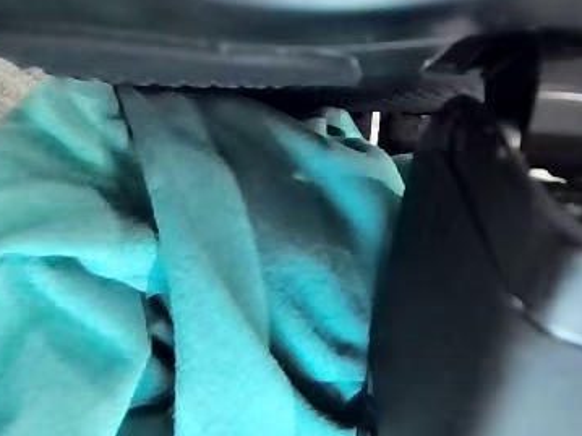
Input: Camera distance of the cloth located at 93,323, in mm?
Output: It's about 76 mm away.
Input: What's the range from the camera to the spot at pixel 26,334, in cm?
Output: The spot at pixel 26,334 sits about 7.8 cm away.
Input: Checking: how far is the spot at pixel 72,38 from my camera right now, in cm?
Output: Approximately 5.5 cm.
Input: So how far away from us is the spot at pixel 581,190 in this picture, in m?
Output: 0.049 m or so.
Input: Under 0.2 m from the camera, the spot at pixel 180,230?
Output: yes
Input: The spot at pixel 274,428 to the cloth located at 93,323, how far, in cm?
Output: About 3.3 cm apart.
